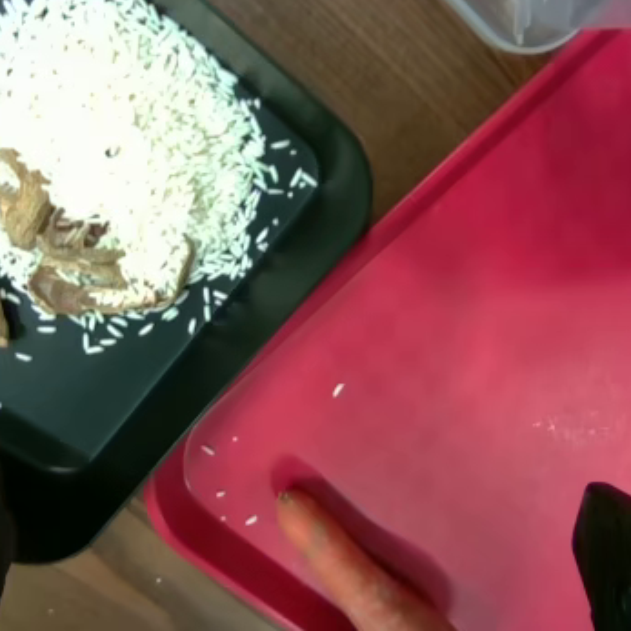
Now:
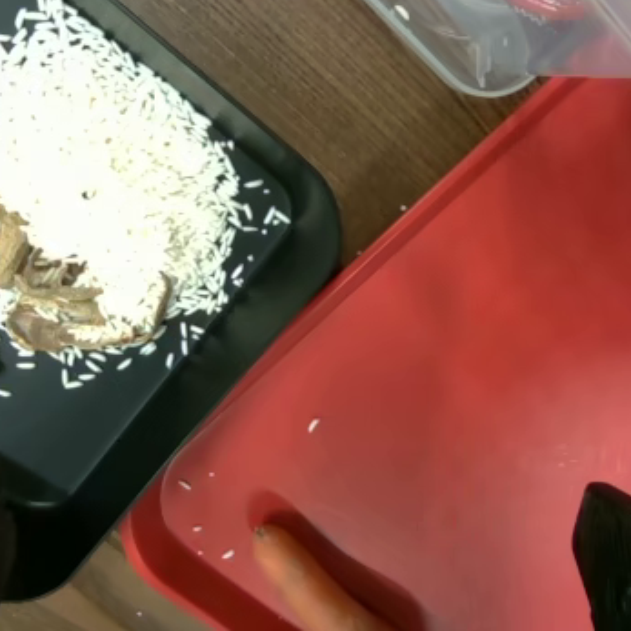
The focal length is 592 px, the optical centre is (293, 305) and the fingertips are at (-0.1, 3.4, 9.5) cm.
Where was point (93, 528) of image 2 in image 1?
[115, 493]
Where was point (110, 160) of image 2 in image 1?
[133, 117]
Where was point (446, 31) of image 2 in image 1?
out of view
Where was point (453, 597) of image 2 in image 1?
[478, 566]
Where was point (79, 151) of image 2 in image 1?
[102, 108]
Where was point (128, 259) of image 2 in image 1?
[151, 220]
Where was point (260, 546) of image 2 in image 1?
[284, 512]
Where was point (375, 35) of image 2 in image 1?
out of view
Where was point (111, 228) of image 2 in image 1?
[134, 188]
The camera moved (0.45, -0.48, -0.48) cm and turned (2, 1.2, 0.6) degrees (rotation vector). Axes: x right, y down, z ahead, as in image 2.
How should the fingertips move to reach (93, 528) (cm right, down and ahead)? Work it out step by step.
In image 1: (115, 493)
Lens distortion: small
With the camera's turn undone = (115, 493) rotated by (-2, -1.2, -0.6) degrees = (101, 519)
Shift in y = 519 - 528 = -9 px, too small to triangulate
Depth ≈ 21.7 cm
Right of the camera = (x - centre x) · depth / focal length = (93 - 293) · 21.7 / 592 = -7.3 cm
Down from the camera = (y - centre y) · depth / focal length = (528 - 305) · 21.7 / 592 = 8.2 cm
Offset = (right, down, depth) - fingertips = (-7.3, 8.2, 21.7) - (-0.1, 3.4, 9.5) = (-7.2, 4.8, 12.2) cm
Would the fingertips close on that exact spot? no
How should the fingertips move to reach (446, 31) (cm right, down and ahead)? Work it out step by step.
In image 1: out of view, so can't triangulate
Depth ≈ 20.1 cm
Right of the camera = (x - centre x) · depth / focal length = (446 - 293) · 20.1 / 592 = 5.2 cm
Down from the camera = (y - centre y) · depth / focal length = (31 - 305) · 20.1 / 592 = -9.3 cm
Offset = (right, down, depth) - fingertips = (5.2, -9.3, 20.1) - (-0.1, 3.4, 9.5) = (5.3, -12.7, 10.6) cm
Would the fingertips close on that exact spot? no
